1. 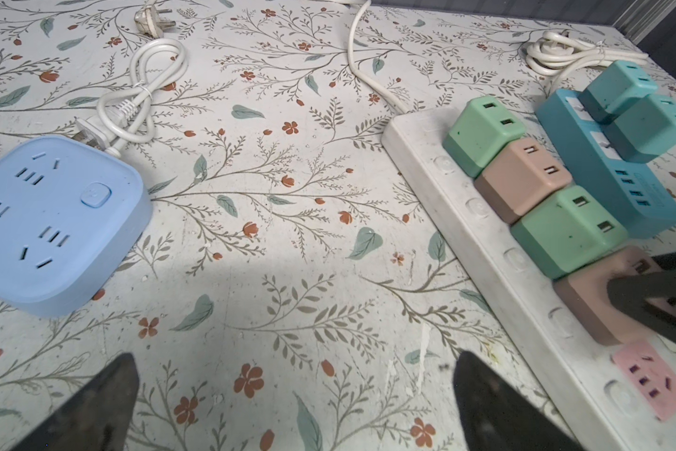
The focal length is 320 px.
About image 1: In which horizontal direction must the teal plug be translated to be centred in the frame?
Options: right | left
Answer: left
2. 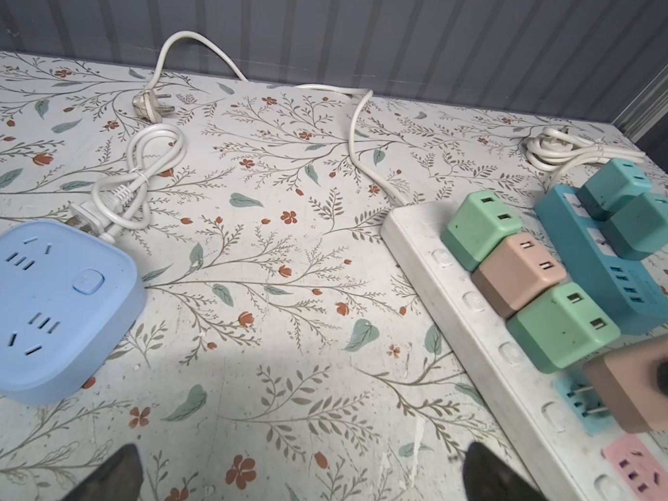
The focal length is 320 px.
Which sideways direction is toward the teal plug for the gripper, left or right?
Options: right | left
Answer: right
